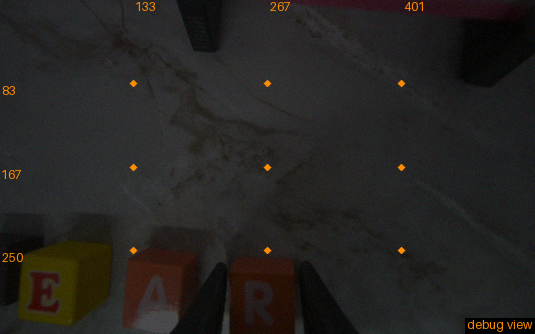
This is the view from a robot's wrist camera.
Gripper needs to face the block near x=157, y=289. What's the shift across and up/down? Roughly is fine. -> Left by 5 cm / down by 0 cm.
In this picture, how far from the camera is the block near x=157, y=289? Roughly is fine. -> 9 cm.
